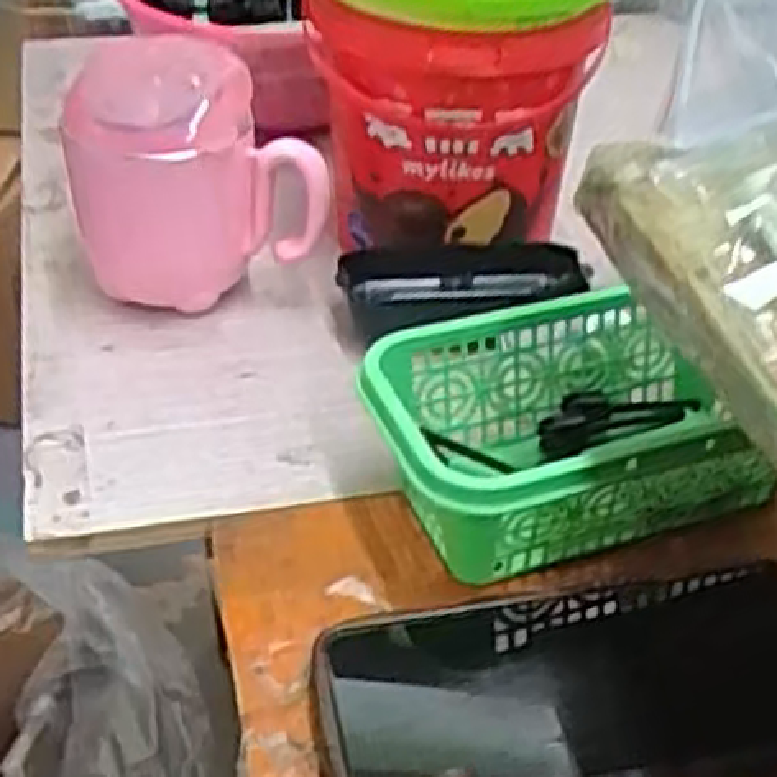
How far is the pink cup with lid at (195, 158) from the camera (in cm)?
53.5
